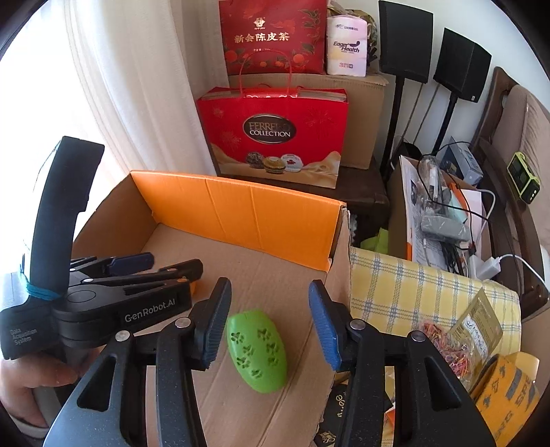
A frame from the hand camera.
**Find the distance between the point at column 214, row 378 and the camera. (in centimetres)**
15.6 centimetres.

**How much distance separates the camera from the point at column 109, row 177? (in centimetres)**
20.8 centimetres.

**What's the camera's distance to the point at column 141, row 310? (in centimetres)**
8.6 centimetres.

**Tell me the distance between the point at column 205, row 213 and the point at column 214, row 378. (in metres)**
0.164 metres.

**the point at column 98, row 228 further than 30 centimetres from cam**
No.

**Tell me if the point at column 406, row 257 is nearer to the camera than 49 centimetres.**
Yes.

